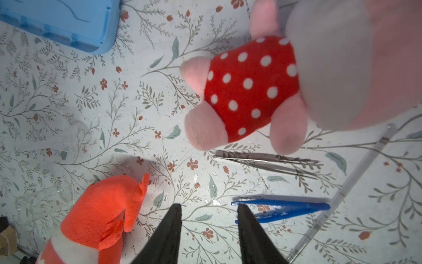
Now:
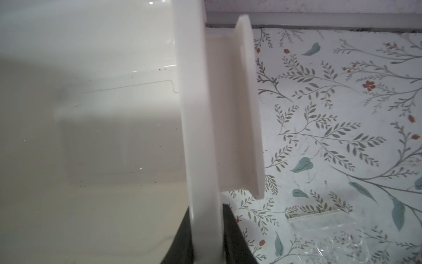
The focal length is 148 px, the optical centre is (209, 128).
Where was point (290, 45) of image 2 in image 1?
out of view
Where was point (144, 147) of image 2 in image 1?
out of view
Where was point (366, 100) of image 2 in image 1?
out of view
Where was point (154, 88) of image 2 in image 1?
out of view
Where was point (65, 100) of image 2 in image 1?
out of view
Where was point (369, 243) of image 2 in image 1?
out of view
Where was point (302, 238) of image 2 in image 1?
out of view
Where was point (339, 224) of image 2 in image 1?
out of view
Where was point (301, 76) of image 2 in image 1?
out of view
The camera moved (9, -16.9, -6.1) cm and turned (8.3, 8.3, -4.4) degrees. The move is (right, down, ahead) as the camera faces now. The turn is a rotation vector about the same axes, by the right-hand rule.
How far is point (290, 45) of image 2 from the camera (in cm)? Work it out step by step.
In image 1: out of view, so can't triangulate
Estimated depth ~ 23.7 cm
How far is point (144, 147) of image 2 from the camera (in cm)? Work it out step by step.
In image 1: out of view, so can't triangulate
Estimated depth ~ 25.1 cm
